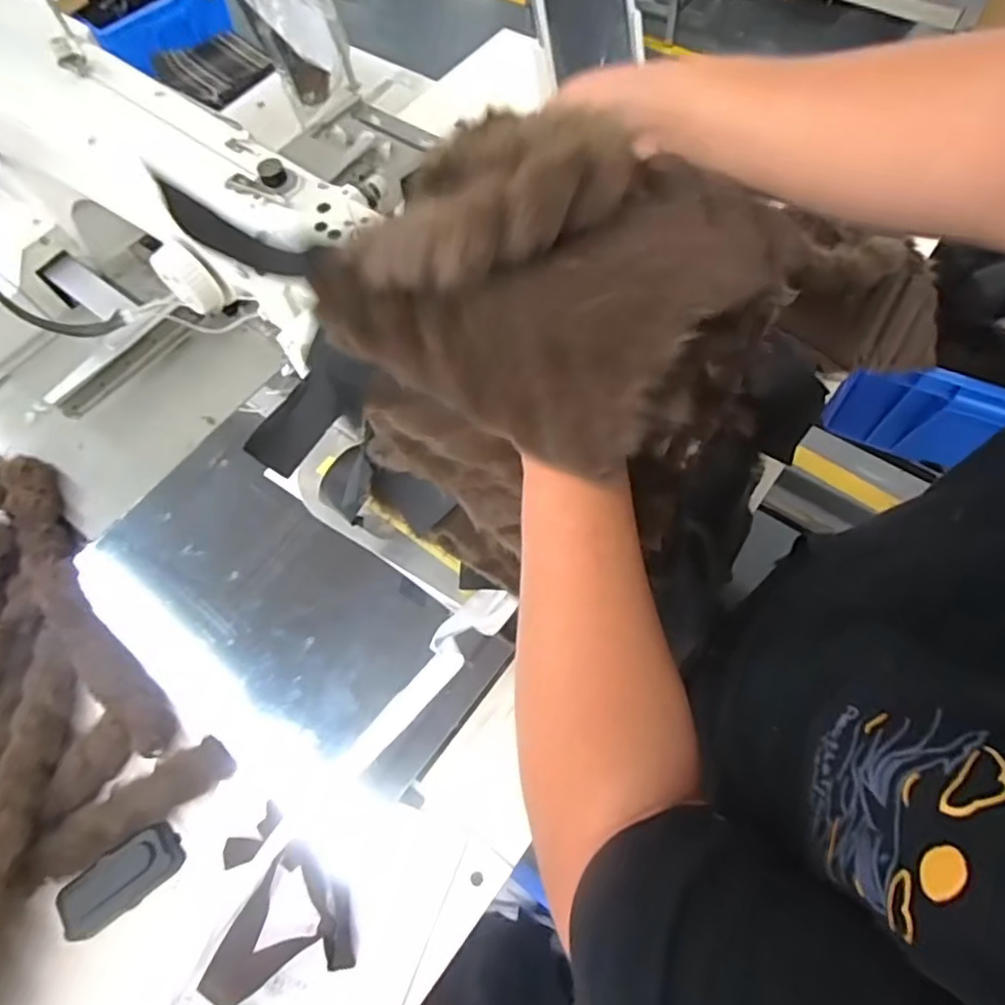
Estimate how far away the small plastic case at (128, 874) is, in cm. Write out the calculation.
Edges: (60, 922), (180, 838)
Real size ≈ 13.4 cm
Size in the image = √((180 − 60)² + (922 − 838)²) = 146 px
Focal length ≈ 640 px
Depth = focal length × real size / size in the image = 640 × 13.4 / 146 = 58.7 cm
